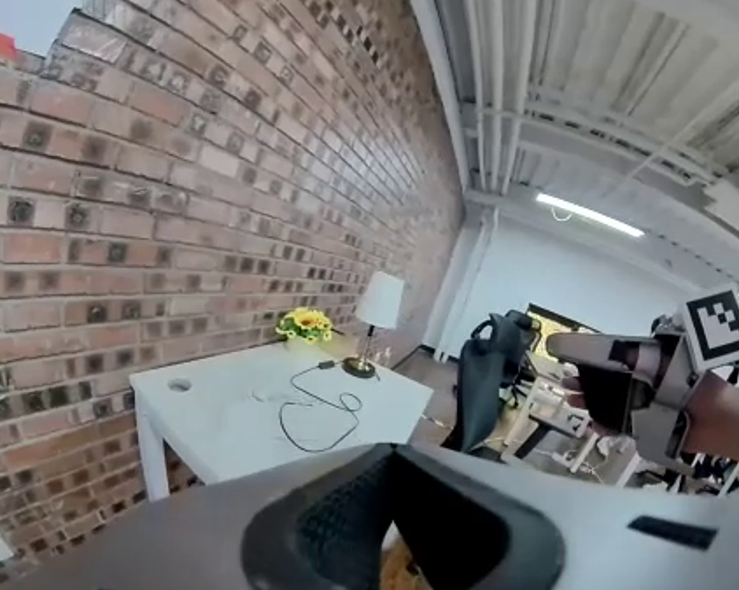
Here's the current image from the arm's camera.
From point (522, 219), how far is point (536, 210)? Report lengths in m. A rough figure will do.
0.2

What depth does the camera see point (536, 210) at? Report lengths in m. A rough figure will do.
3.0

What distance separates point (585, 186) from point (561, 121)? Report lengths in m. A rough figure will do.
1.2

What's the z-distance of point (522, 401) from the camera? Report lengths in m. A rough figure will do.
3.1

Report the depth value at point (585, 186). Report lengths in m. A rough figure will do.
2.5

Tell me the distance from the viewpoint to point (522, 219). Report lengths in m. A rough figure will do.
3.2

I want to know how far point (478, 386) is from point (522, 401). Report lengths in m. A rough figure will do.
2.9

